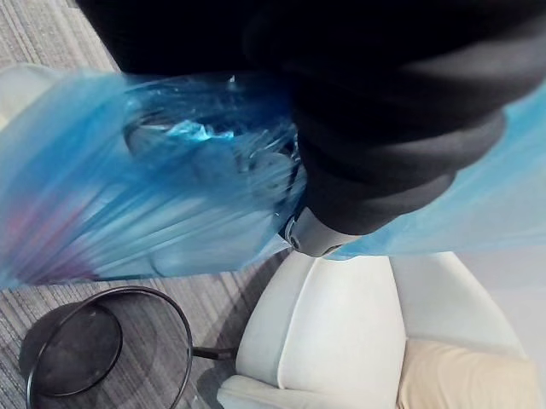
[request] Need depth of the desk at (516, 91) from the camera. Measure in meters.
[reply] There isn't a desk in this view.
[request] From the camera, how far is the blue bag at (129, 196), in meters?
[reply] roughly 0.099 metres
